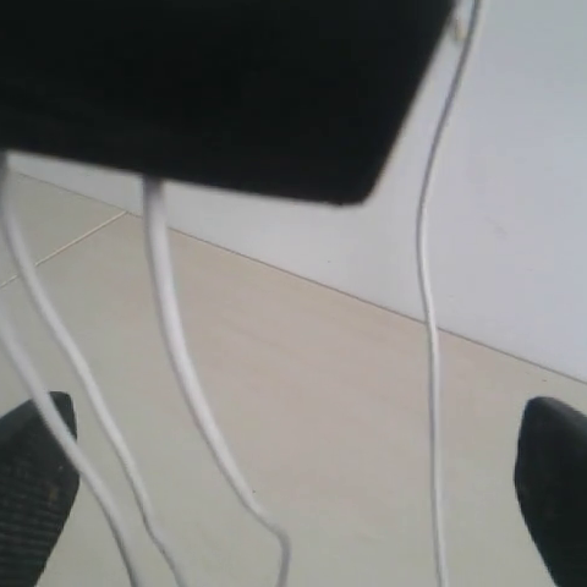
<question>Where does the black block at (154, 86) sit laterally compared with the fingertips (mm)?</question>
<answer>14 mm to the left, approximately.</answer>
